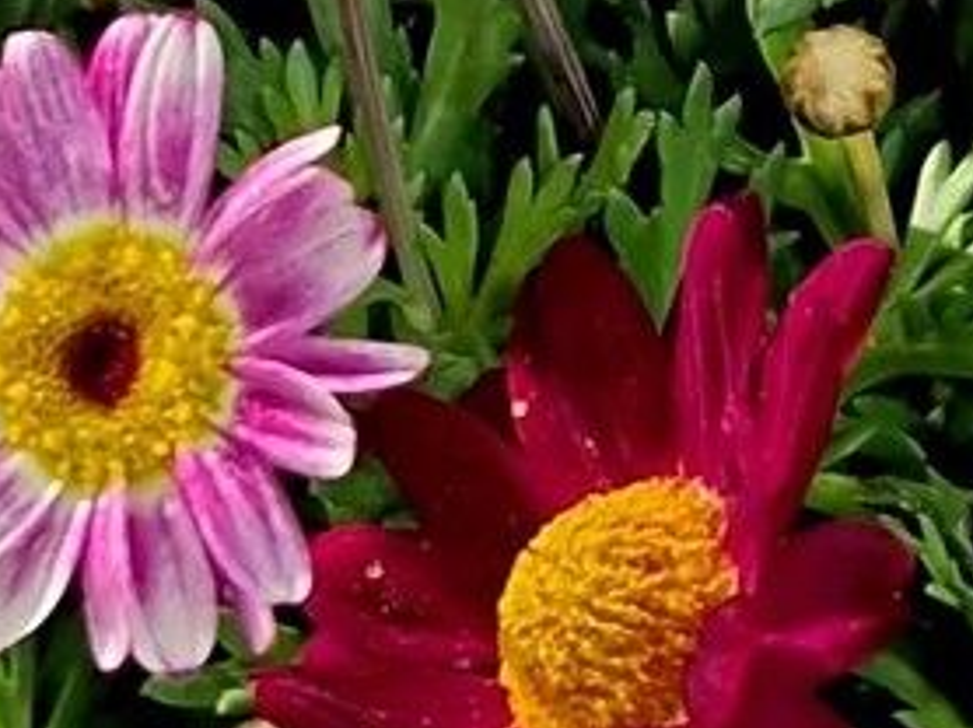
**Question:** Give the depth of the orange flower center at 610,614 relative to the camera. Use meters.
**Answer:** 0.285 meters

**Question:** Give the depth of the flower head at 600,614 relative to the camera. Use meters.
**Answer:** 0.285 meters

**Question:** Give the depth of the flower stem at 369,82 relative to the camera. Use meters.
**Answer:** 0.297 meters

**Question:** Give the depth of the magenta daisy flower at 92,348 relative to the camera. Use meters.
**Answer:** 0.293 meters

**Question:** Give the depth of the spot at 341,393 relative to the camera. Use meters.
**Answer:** 0.283 meters

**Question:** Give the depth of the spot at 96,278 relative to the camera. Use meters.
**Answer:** 0.293 meters

